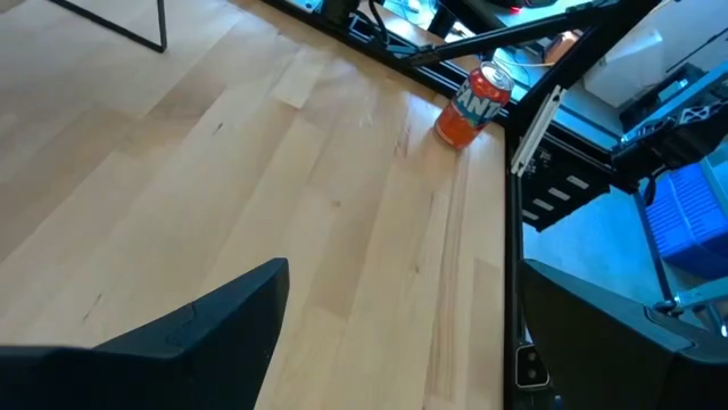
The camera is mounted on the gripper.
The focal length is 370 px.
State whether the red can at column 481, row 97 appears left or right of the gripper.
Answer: Right, judging by the image.
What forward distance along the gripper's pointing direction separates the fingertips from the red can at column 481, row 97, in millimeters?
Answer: About 419 mm.
